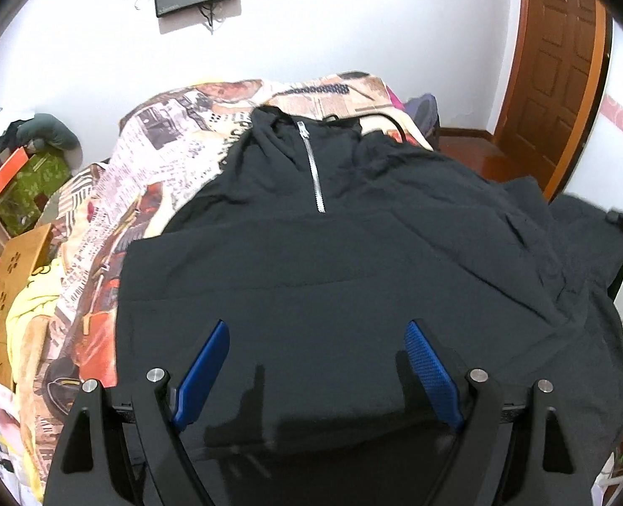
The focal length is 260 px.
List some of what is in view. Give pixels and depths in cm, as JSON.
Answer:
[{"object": "black pullover", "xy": [338, 278], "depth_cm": 20.3}, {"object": "bed", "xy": [157, 161], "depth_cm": 40.2}]

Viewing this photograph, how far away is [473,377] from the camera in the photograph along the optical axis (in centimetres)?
6.5

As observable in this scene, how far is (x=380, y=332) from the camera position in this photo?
167mm

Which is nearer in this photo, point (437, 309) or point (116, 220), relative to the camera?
point (437, 309)

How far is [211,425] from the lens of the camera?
140 mm

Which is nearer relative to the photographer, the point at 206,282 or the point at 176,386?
the point at 176,386

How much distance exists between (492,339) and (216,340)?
0.556 feet

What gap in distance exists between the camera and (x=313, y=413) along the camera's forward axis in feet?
0.457

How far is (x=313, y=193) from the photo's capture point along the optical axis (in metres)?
0.258

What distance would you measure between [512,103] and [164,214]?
2.234 meters

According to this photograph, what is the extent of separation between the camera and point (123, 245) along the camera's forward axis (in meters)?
0.336

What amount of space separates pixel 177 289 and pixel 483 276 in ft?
0.878

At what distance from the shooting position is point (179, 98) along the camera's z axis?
485mm

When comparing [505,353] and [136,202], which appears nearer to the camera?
[505,353]

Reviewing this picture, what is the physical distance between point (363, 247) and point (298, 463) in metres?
0.175

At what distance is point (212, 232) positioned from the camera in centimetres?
24.7

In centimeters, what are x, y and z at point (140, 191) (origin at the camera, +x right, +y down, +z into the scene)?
(-31.7, -11.4, 39.0)

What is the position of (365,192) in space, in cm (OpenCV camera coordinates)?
(5.5, -6.1, 25.1)
